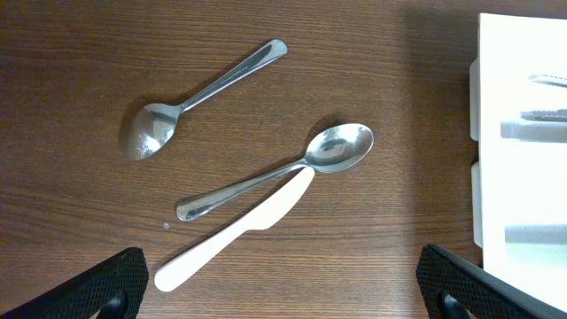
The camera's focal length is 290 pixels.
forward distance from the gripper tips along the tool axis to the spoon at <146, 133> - 7.1 in.
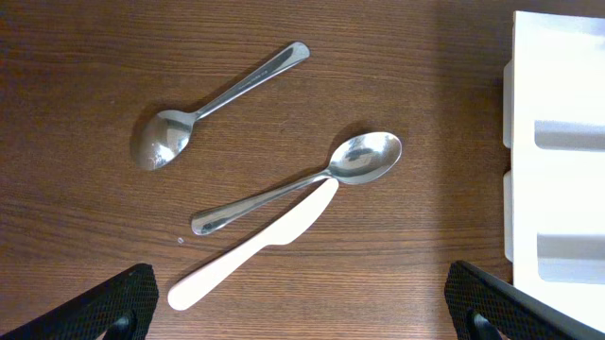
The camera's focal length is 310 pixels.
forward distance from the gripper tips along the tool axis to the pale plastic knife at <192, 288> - 4.8 in.
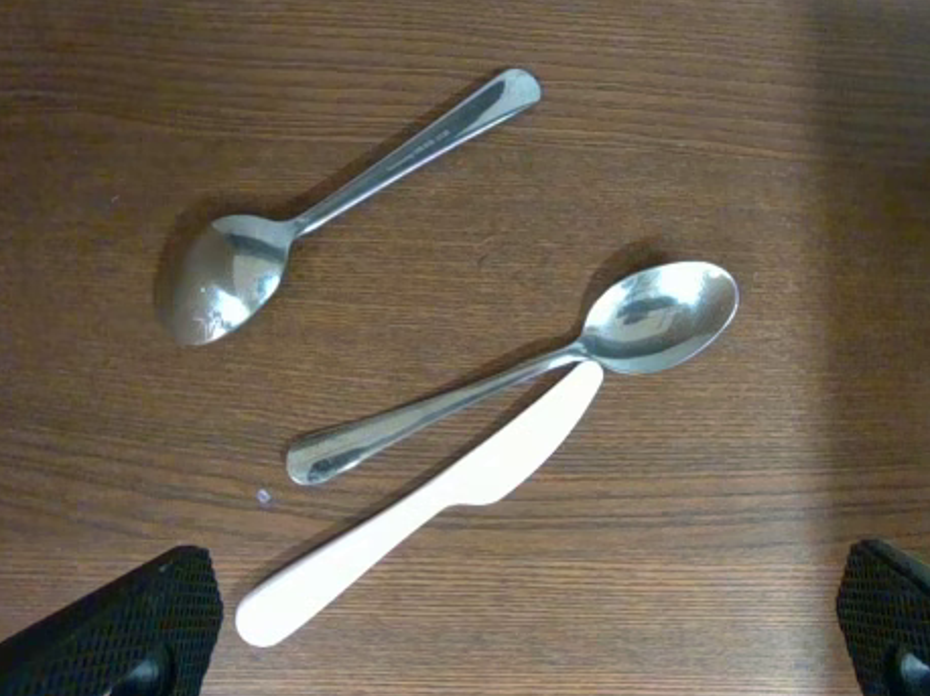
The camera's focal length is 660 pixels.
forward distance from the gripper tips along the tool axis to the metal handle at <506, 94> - 9.3 in.
